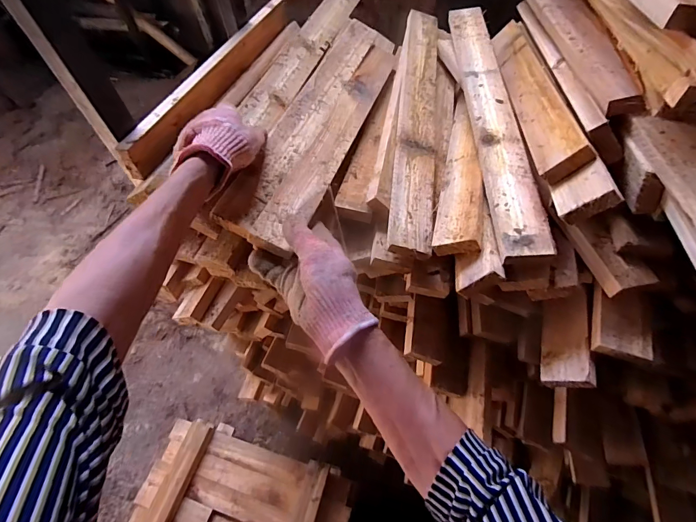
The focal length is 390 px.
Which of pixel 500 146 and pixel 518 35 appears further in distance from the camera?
pixel 518 35

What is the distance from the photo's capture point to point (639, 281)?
389mm

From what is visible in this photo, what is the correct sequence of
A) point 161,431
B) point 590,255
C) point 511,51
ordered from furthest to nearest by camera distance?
point 161,431 → point 511,51 → point 590,255

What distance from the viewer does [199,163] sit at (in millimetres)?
370

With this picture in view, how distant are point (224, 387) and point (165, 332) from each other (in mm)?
337

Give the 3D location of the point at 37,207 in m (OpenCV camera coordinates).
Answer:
(-1.535, -0.268, 1.927)

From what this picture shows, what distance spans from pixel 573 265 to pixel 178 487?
101.5cm

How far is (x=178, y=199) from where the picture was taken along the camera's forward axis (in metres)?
0.346

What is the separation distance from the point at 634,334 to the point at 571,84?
0.959 feet

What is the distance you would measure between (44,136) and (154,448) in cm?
192.5

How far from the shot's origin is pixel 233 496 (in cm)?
98.3

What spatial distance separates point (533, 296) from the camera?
43.6 cm

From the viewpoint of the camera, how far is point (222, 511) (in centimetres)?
96.8

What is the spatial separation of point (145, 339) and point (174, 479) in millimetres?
686

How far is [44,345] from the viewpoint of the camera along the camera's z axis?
0.246 metres

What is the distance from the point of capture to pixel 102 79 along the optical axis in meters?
0.454

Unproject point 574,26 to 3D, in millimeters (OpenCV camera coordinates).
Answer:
(296, -306, 488)

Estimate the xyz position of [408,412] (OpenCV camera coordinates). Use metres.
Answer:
(0.053, 0.132, 0.342)

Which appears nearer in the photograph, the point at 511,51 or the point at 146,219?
the point at 146,219

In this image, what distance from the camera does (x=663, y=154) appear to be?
0.341m

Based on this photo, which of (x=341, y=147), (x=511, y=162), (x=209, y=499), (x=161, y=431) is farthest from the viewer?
(x=161, y=431)

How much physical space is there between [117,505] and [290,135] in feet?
4.429

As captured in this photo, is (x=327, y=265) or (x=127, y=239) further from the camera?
(x=327, y=265)
